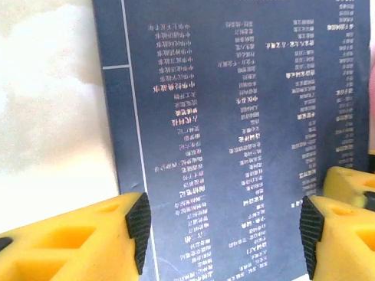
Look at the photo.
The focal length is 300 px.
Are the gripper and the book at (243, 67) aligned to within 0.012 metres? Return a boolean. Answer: false
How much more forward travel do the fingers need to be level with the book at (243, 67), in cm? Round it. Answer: about 6 centimetres
